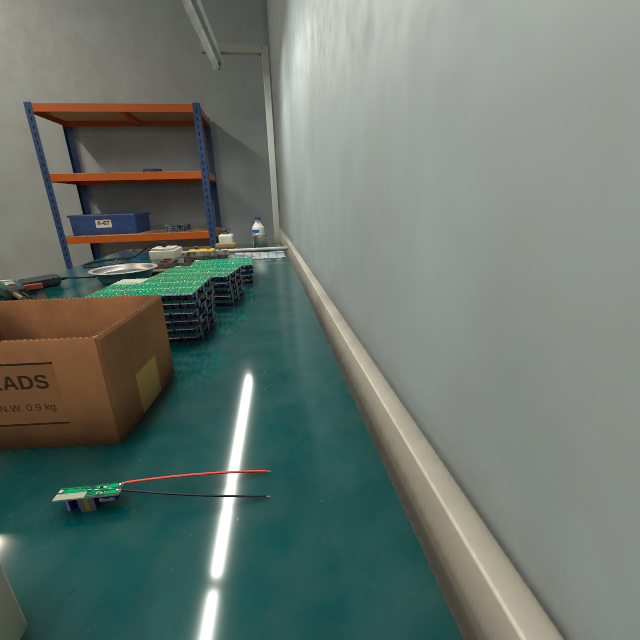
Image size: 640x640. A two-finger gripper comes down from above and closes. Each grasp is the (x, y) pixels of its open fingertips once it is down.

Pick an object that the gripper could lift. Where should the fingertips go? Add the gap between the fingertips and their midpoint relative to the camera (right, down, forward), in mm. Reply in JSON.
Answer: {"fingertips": [[86, 526], [137, 478]], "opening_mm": 45, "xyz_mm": [-150, 131, 257]}

